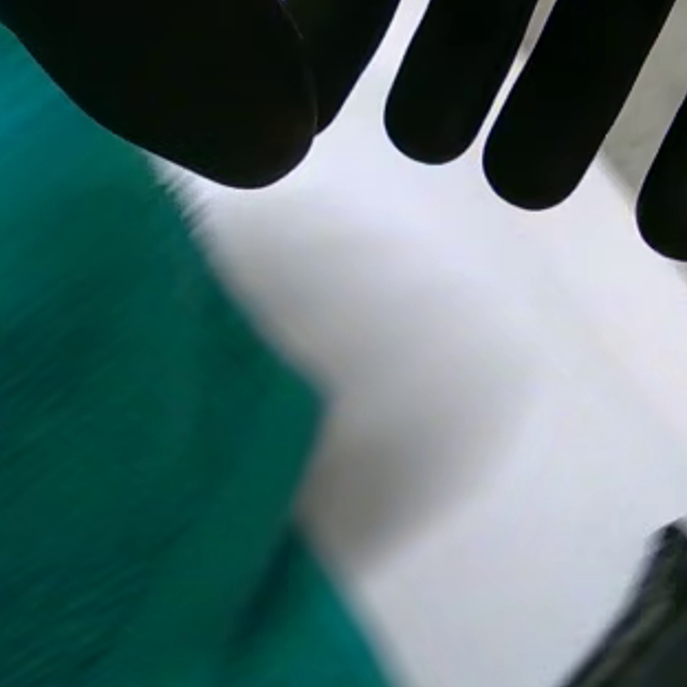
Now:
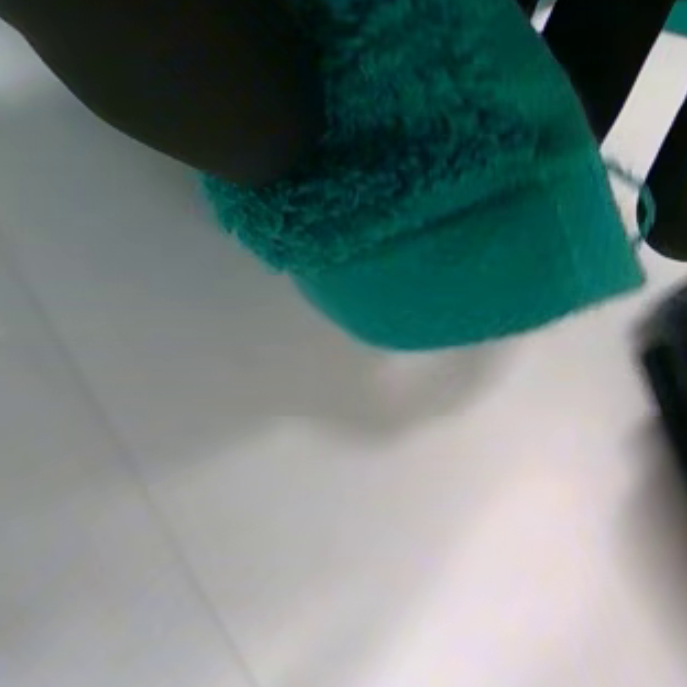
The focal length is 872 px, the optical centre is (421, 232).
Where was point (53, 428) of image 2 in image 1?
out of view
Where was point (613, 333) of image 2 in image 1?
out of view
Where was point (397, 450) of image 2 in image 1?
out of view
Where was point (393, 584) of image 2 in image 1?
out of view
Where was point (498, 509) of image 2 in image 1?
out of view
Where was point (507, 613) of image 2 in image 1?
out of view
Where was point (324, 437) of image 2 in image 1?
out of view
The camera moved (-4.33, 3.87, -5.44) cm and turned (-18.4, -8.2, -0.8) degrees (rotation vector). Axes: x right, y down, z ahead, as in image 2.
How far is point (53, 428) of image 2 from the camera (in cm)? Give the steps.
Match in image 1: out of view, so can't triangulate
Estimated depth ≈ 13.1 cm
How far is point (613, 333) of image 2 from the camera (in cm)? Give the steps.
Match in image 1: out of view, so can't triangulate
Estimated depth ≈ 21.6 cm
